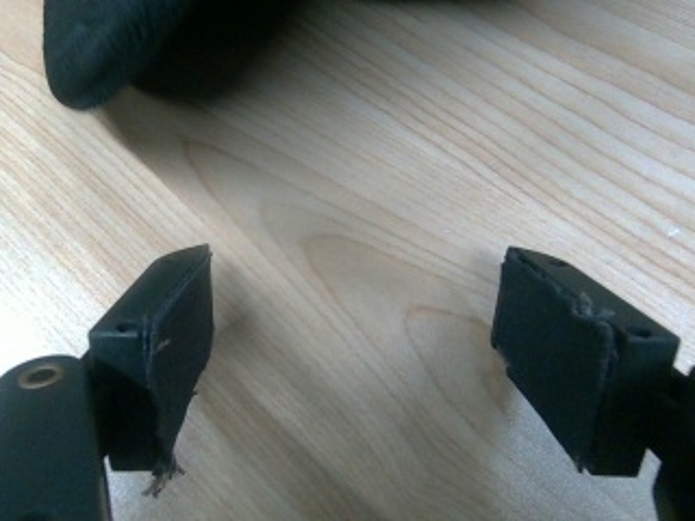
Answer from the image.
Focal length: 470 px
From the viewpoint of this photo, point (489, 81) is 14.8cm away.
From the viewpoint of this photo, point (435, 298) is 11.7cm away.
From the viewpoint of this photo, point (683, 363) is 11.5cm away.
From the viewpoint of this photo, point (392, 454) is 10.0cm away.
